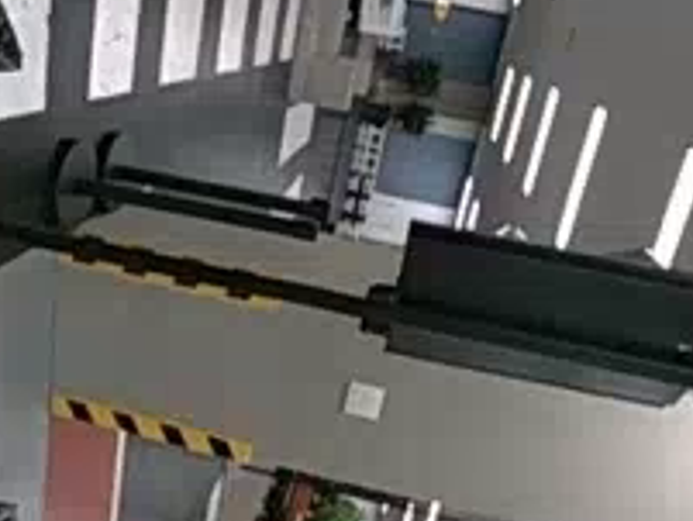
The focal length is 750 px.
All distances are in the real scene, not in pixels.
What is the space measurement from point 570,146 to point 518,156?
2.141m

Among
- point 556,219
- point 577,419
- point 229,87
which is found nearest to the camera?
point 577,419

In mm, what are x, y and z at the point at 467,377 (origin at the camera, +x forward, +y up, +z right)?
(2548, -398, 402)

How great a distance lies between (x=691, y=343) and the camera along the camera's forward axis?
1.737 meters

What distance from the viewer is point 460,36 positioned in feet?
41.060

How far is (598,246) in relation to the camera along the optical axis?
5.647 metres

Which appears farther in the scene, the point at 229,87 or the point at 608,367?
the point at 229,87

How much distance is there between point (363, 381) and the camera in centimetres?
260.0

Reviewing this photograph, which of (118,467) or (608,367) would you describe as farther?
(118,467)

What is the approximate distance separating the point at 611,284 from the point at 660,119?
3.679 meters

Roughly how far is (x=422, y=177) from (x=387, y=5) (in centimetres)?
429.4

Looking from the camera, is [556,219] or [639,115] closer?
[639,115]

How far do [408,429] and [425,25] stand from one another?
10865 millimetres

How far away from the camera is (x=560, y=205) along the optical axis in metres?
7.037

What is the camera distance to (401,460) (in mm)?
2678

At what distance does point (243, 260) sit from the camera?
8.897ft

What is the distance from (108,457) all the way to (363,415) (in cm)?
167.5

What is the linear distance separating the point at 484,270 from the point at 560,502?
1.284m

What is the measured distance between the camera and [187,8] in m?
3.388

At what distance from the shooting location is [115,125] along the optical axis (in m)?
2.884

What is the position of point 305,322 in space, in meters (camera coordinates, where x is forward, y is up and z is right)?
(2.562, -0.215, -0.147)

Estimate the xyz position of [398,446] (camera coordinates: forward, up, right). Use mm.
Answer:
(2662, -666, 180)

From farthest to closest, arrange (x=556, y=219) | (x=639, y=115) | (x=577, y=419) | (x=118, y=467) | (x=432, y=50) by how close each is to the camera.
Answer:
(x=432, y=50), (x=556, y=219), (x=639, y=115), (x=118, y=467), (x=577, y=419)
